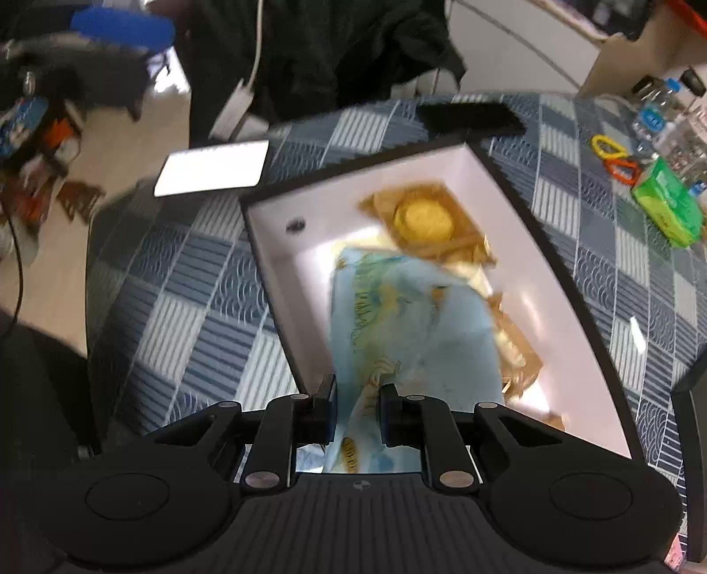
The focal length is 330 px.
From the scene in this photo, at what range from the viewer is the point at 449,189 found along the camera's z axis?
0.936 ft

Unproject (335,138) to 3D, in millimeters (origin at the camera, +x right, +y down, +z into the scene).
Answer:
(-34, -213, 388)

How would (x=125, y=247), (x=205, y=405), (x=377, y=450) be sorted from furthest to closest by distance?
(x=125, y=247) → (x=205, y=405) → (x=377, y=450)

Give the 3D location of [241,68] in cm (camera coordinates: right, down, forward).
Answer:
(-19.0, -37.4, 40.2)

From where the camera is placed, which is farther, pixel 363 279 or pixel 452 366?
pixel 363 279

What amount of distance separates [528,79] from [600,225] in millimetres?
684

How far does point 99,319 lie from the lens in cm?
30.1

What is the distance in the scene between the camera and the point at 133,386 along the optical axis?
28.0 cm

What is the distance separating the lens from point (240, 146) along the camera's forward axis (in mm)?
369

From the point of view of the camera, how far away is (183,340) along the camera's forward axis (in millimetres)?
298

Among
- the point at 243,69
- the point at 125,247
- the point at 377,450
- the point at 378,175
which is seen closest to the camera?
the point at 377,450

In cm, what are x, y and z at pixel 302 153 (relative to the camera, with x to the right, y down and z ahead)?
(-7.4, -18.7, 37.7)

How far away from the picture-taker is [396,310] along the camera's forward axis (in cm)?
14.9

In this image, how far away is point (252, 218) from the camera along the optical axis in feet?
0.74

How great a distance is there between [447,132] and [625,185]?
32.8 cm

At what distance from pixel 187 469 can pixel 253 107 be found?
546 mm

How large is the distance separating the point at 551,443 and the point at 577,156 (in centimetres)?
52.8

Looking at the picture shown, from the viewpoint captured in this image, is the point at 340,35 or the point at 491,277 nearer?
the point at 491,277

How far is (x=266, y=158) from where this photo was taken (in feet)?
1.22

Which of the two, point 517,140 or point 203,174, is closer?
point 203,174

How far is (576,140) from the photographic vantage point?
1.379 feet

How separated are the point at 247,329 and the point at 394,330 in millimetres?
202

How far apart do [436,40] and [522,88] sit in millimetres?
526
